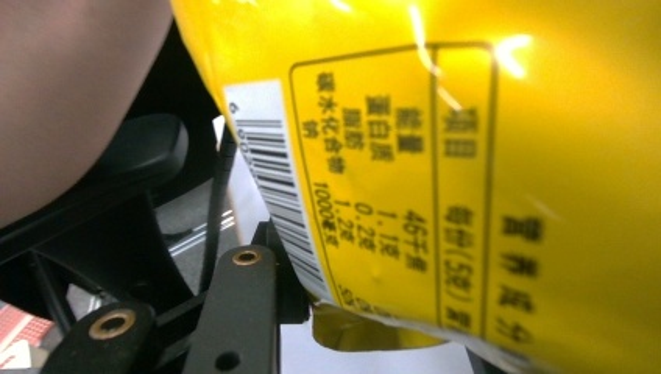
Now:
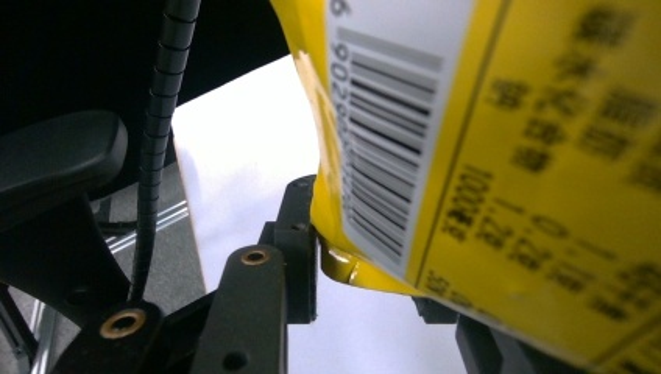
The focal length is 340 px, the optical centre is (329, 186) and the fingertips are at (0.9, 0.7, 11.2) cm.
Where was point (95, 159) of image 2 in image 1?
[160, 157]
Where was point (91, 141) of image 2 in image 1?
[157, 139]
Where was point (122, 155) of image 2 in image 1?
[183, 154]
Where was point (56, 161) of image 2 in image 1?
[129, 157]
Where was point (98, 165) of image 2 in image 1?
[163, 163]
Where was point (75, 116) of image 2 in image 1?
[143, 120]
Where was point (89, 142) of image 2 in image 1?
[156, 141]
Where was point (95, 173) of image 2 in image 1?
[160, 170]
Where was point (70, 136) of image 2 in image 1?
[139, 137]
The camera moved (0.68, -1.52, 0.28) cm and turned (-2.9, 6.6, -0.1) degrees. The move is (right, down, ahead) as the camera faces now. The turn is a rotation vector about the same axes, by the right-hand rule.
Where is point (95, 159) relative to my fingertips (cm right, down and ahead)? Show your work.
In image 1: (160, 157)
Lens distortion: small
Corrected for the turn = (160, 157) rotated by (2.9, -6.6, 0.1) degrees = (107, 137)
Parallax in y = 137 - 159 = -22 px
Pixels from centre = 137 - 186 = -49 px
Depth = (focal length × move down - pixels from centre × move ahead) / parallax = (340 × (-1.52) - (-49) × 0.28) / (-22) = (-516.8 - (-13.72)) / (-22) = -503.08 / (-22) = 22.9 cm
Right of the camera = (x - centre x) × depth / focal length = (95 - 329) × 22.9 / 340 = -15.8 cm
Down from the camera = (y - centre y) × depth / focal length = (159 - 186) × 22.9 / 340 = -1.8 cm
Offset = (right, down, depth) - fingertips = (-15.8, -1.8, 22.9) - (0.9, 0.7, 11.2) = (-16.7, -2.5, 11.7) cm
Between the fingers? no
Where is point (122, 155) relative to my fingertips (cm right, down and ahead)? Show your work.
In image 1: (183, 154)
Lens distortion: small
Corrected for the turn = (183, 154) rotated by (2.9, -6.6, 0.1) degrees = (133, 134)
Parallax in y = 134 - 155 = -21 px
Pixels from centre = 134 - 186 = -52 px
Depth = (focal length × move down - pixels from centre × move ahead) / parallax = (340 × (-1.52) - (-52) × 0.28) / (-21) = (-516.8 - (-14.56)) / (-21) = -502.24 / (-21) = 23.9 cm
Right of the camera ≈ -14.7 cm
Down from the camera ≈ -2.2 cm
Offset = (right, down, depth) - fingertips = (-14.7, -2.2, 23.9) - (0.9, 0.7, 11.2) = (-15.6, -2.9, 12.7) cm
Between the fingers? no
